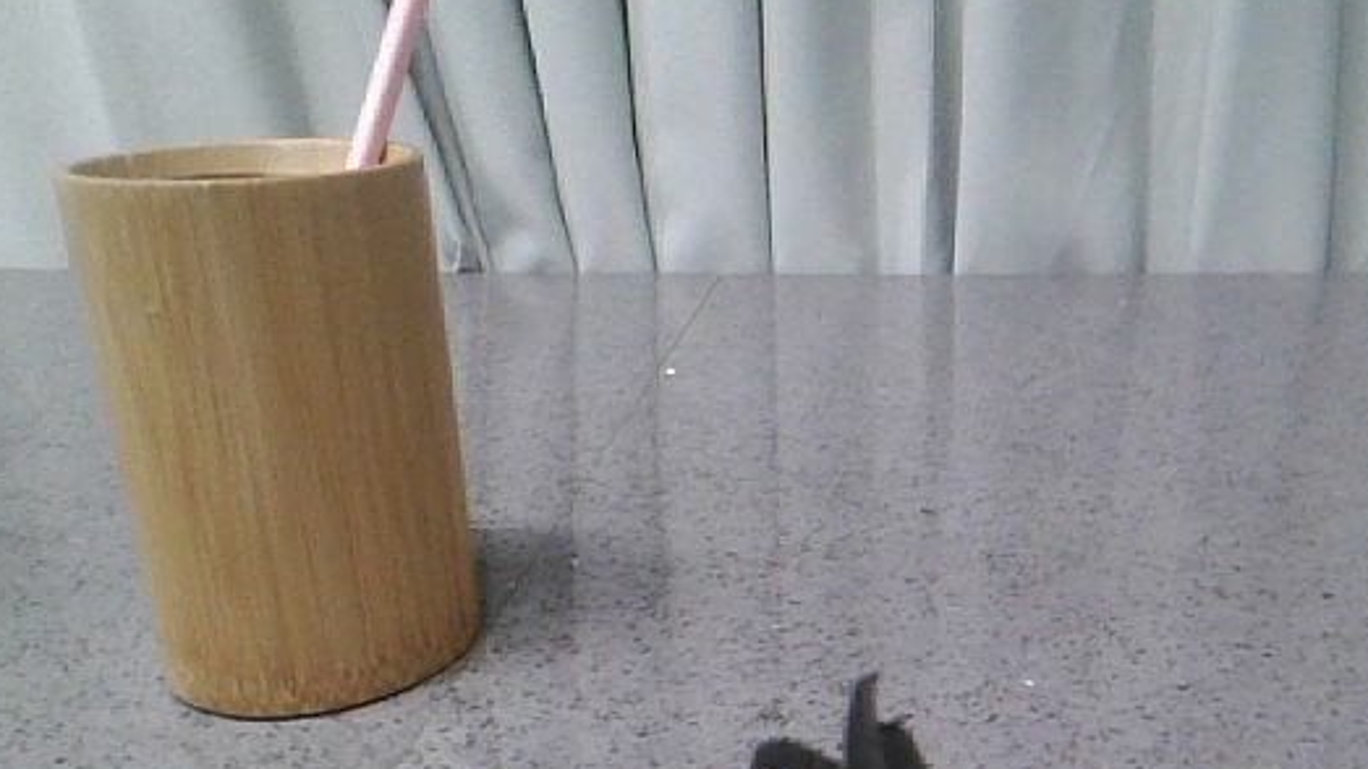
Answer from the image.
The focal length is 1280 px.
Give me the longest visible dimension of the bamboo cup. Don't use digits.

one hundred fifty-two millimetres

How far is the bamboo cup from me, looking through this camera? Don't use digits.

two hundred eighty-three millimetres

